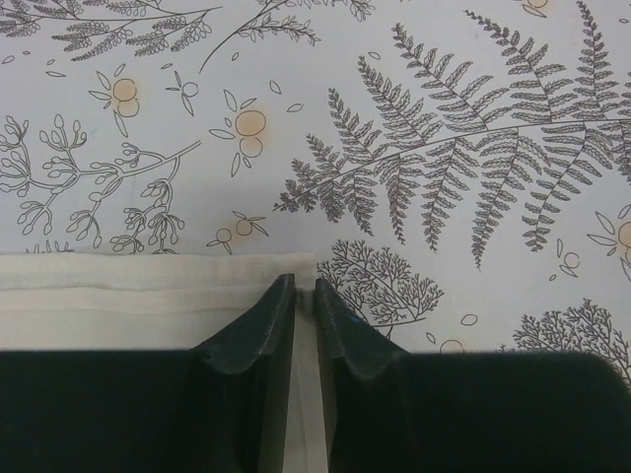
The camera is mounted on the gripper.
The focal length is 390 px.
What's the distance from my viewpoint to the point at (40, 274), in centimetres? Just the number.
16.3
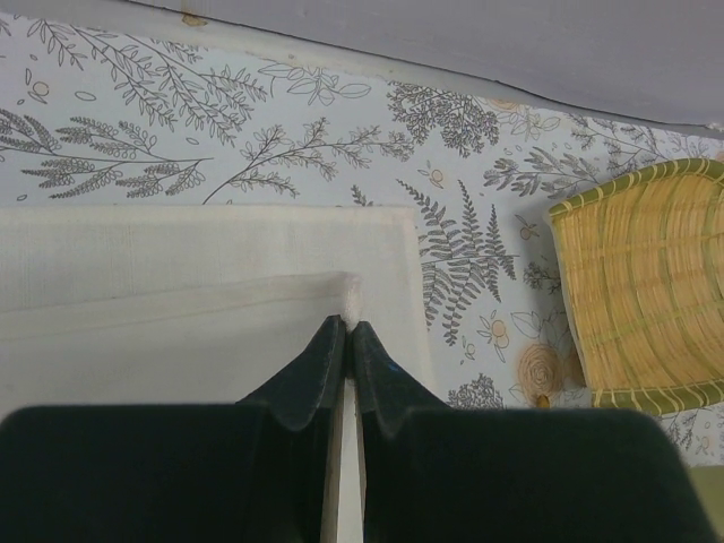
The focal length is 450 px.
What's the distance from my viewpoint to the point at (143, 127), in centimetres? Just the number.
20.2
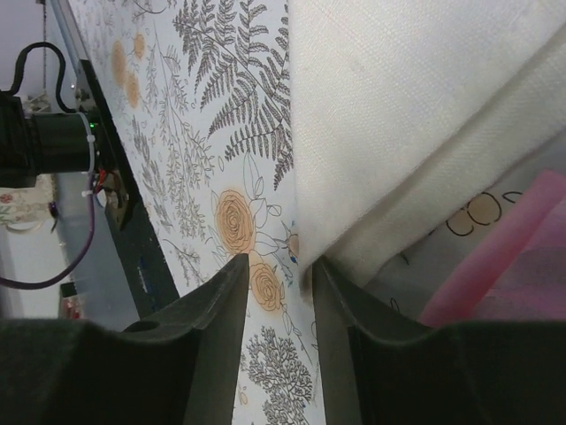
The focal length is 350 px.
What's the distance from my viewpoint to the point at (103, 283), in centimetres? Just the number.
50.3
